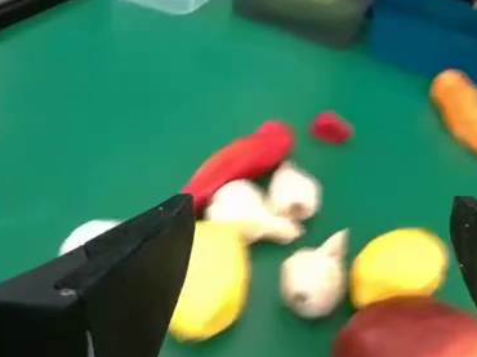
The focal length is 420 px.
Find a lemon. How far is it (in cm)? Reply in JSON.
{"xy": [400, 263], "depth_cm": 25.2}
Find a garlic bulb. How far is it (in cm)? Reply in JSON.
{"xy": [237, 208], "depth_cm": 28.1}
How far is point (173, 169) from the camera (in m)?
0.346
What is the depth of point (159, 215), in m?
0.091
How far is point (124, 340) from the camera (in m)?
0.075
